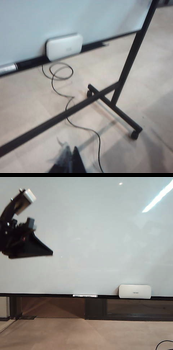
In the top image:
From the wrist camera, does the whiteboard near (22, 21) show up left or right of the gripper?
left
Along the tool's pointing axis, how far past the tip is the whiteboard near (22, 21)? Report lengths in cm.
about 35.7 centimetres
